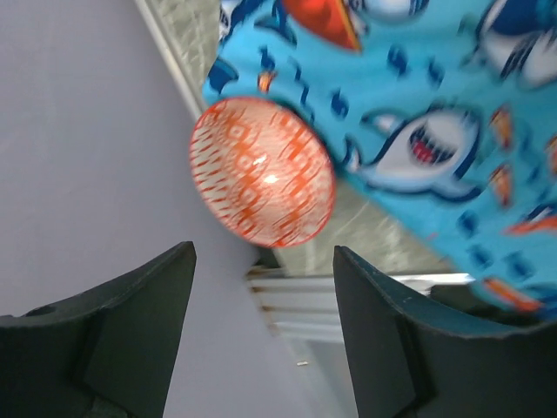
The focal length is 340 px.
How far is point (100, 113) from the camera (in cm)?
27.9
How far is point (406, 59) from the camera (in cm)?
17.0
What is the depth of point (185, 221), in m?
0.338
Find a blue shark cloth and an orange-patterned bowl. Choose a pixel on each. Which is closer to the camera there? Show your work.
Blue shark cloth: at (432, 113), depth: about 17.6 cm
Orange-patterned bowl: at (262, 167), depth: about 29.0 cm
Depths: 17.6 < 29.0
Answer: blue shark cloth
